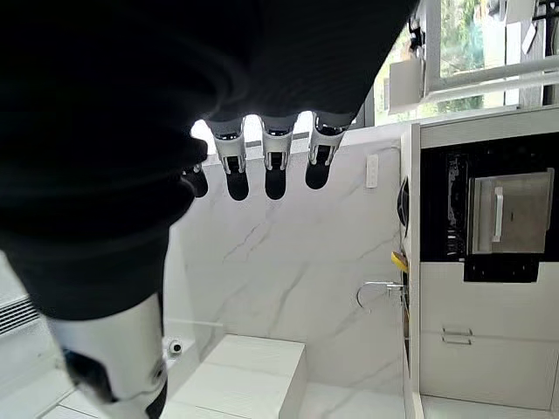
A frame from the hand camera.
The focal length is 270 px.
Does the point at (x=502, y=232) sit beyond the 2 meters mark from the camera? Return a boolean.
false
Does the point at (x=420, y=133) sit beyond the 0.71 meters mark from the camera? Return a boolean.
true
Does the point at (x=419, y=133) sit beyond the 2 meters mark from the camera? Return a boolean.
false
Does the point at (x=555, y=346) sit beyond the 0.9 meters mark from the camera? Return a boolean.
true
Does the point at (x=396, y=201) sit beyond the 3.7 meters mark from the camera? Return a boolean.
false
